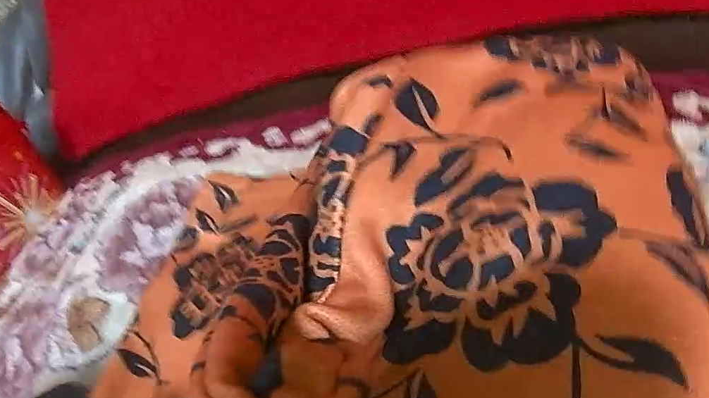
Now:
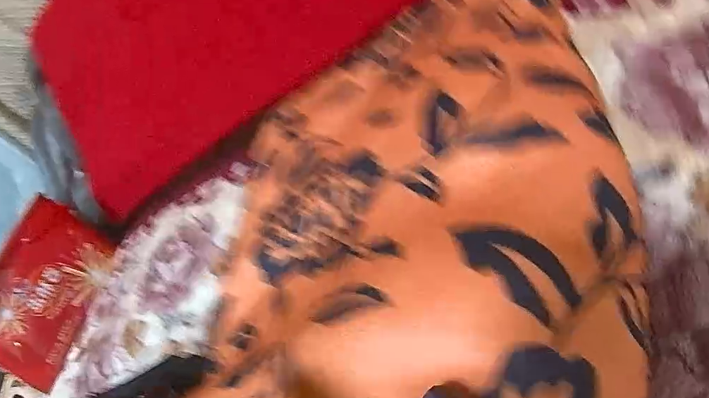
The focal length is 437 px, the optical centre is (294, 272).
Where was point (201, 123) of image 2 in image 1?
[223, 67]
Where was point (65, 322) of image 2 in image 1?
out of view
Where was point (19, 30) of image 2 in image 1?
out of view
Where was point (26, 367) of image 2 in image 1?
out of view
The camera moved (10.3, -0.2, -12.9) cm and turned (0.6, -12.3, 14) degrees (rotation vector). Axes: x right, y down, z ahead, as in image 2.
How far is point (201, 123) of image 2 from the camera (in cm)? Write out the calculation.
Match in image 1: (223, 67)
Lens distortion: too large to triangulate
Estimated depth: about 63.2 cm
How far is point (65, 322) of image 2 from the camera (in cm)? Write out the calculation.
Match in image 1: out of view, so can't triangulate
Estimated depth: about 70.7 cm
